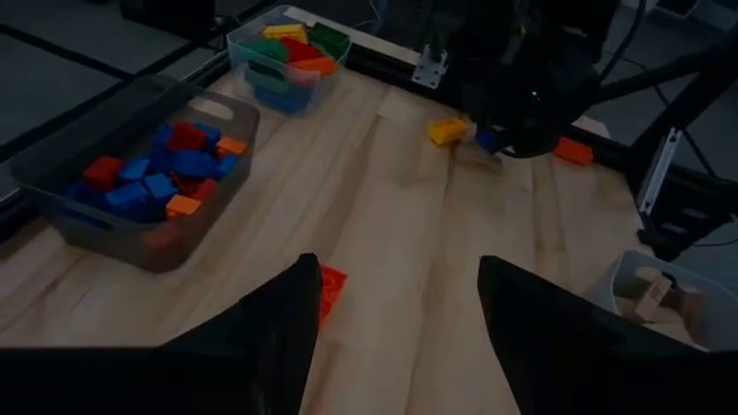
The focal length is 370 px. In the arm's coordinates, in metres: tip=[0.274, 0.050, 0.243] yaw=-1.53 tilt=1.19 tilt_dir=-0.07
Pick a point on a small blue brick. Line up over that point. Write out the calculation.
Small blue brick: at (196, 165)
Where the gripper would land: below the image
Gap right in the image ≈ -0.156 m
Gap up in the image ≈ 0.262 m
Image right, in the arm's axes = (cos(yaw), sin(yaw)) = (cos(-1.53), sin(-1.53)) = (0.041, -0.999)
Image up, in the arm's axes = (-sin(yaw), cos(yaw)) = (0.999, 0.041)
Move = gap right * image right + gap up * image up = -0.156 * (0.041, -0.999) + 0.262 * (0.999, 0.041) = (0.255, 0.167) m
New position = tip + move = (0.274, 0.050) + (0.255, 0.167) = (0.529, 0.217) m
Length of the move = sqrt(0.255^2 + 0.167^2) = 0.305 m
Lined up to begin with (within 0.02 m)? 0.305 >= 0.02, so no
